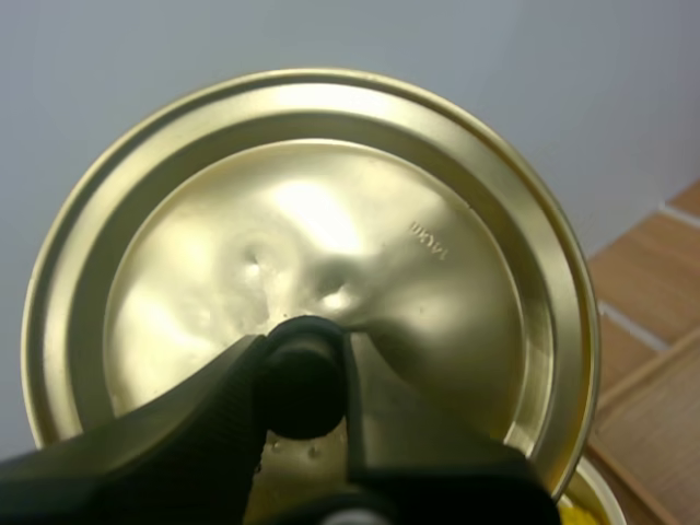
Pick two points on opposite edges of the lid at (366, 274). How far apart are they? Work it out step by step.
True size ≈ 16.9 cm
Opposite edges: (45, 243), (591, 296)
Size in the image = sqrt((591 - 45)^2 + (296 - 243)^2) = 549 px
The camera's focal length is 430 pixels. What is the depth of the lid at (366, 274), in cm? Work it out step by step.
Depth = focal length * true size / size in the image = 430 * 16.9 / 549 = 13.2 cm
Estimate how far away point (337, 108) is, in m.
0.13
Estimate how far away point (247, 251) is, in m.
0.14
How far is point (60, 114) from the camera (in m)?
0.24
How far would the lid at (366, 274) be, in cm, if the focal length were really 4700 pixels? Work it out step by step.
Depth = focal length * true size / size in the image = 4700 * 16.9 / 549 = 144.7 cm
